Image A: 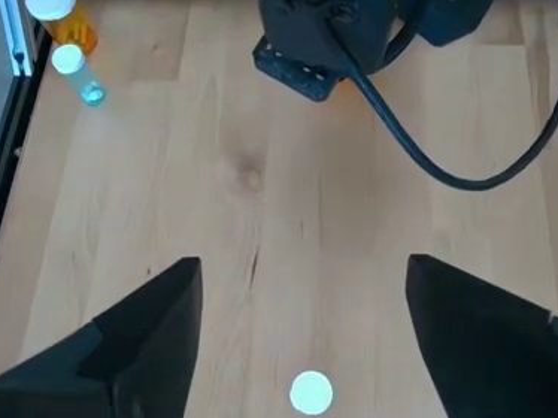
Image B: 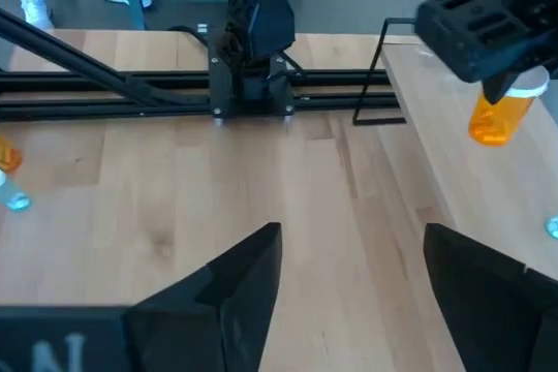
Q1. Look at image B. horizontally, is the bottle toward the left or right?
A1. right

